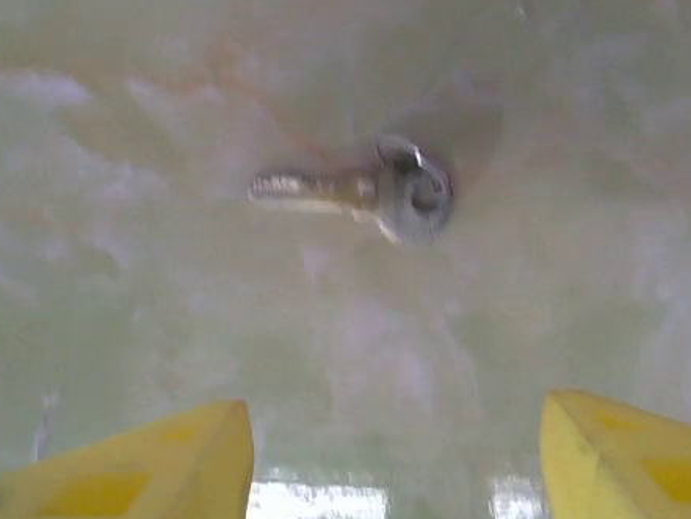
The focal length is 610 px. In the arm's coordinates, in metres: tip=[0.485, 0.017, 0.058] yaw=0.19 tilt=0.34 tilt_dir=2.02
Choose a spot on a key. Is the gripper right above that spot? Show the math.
Key: at (356, 188)
Going straight down, the gripper lands at: (411, 330)
Error right in the picture ≈ -0.011 m
Error up in the picture ≈ 0.032 m
Picture right, in the arm's axes = (cos(yaw), sin(yaw)) = (cos(0.19), sin(0.19)) = (0.982, 0.189)
Picture up, in the arm's axes = (-sin(yaw), cos(yaw)) = (-0.189, 0.982)
Move = error right × picture right + error up × picture up = -0.011 × (0.982, 0.189) + 0.032 × (-0.189, 0.982) = (-0.017, 0.029) m
Target = tip + move = (0.485, 0.017) + (-0.017, 0.029) = (0.468, 0.046) m
Distance to move = √((-0.017)² + 0.029²) = 0.034 m
Lined up (within 0.02 m)? 0.034 ≥ 0.02, so no
